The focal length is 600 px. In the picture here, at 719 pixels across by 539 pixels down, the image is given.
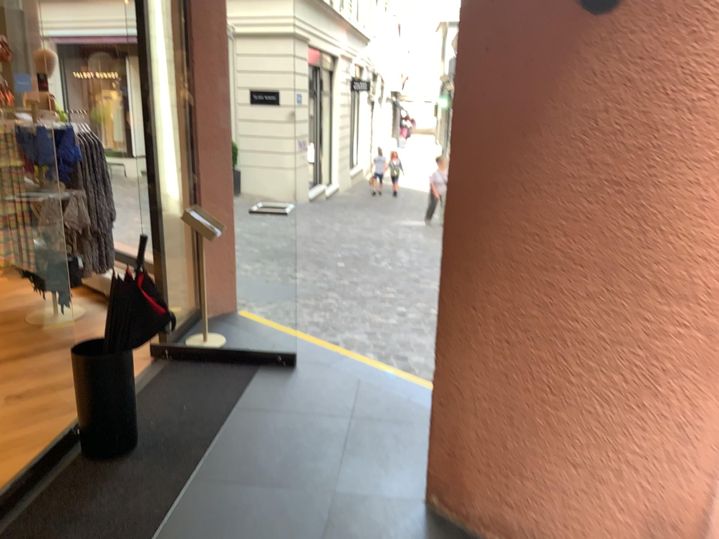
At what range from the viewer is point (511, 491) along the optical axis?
212 centimetres

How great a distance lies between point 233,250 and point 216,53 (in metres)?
1.38

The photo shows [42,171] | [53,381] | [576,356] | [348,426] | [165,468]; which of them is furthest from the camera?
[42,171]

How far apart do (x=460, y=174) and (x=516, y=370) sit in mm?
687

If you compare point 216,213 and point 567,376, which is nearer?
point 567,376

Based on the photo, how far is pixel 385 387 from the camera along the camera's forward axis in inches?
129

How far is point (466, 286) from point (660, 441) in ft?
2.47

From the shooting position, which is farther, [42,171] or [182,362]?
[42,171]

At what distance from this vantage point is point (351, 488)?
2.43m

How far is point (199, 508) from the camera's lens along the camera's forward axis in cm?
228

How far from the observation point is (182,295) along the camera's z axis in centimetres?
420

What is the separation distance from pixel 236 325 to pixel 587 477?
102 inches

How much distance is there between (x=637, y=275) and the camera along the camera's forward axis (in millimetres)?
1674

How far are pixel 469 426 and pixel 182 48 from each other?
3.04m

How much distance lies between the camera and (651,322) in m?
1.67

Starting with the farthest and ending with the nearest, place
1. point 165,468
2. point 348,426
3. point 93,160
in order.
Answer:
point 93,160
point 348,426
point 165,468

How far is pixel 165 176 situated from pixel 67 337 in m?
1.26

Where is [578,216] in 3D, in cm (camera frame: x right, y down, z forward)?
(66, -16, 176)

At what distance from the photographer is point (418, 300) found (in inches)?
193

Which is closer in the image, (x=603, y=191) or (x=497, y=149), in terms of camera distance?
(x=603, y=191)

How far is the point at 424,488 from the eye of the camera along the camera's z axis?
244 centimetres

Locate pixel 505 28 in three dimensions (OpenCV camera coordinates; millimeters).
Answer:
(458, -729, 1812)

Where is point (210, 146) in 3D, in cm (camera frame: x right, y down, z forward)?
(-99, -86, 415)
